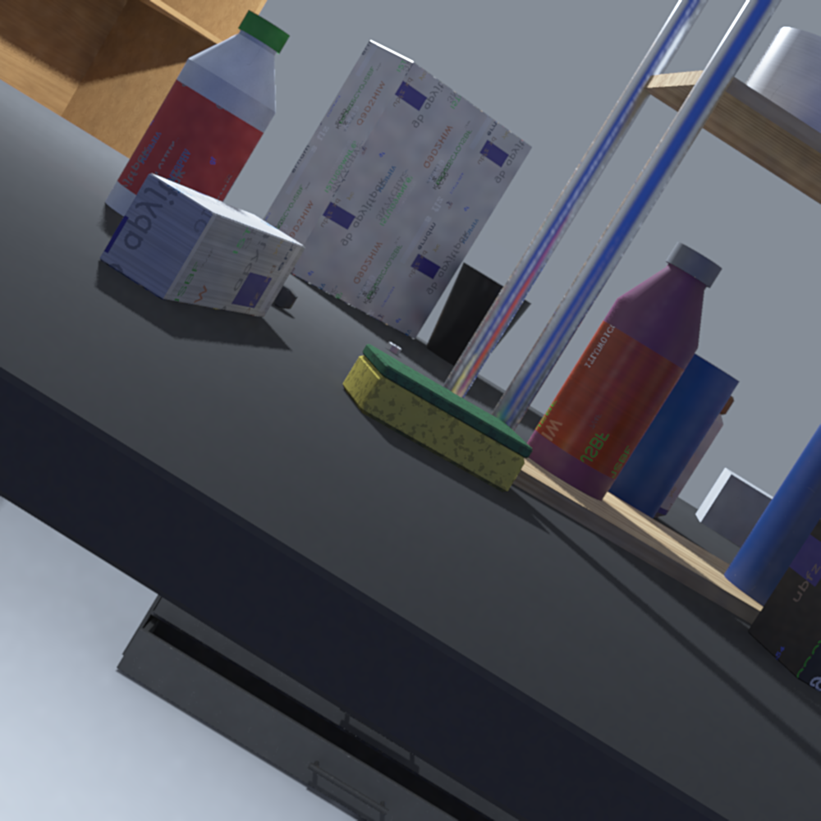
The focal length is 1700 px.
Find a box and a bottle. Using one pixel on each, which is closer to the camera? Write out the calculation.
Box: at (394, 190), depth ≈ 142.2 cm
Bottle: at (625, 375), depth ≈ 95.9 cm
Compare the depths: 95.9 < 142.2
Closer: bottle
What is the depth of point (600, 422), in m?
0.962
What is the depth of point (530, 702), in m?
0.448
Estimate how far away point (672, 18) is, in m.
1.017
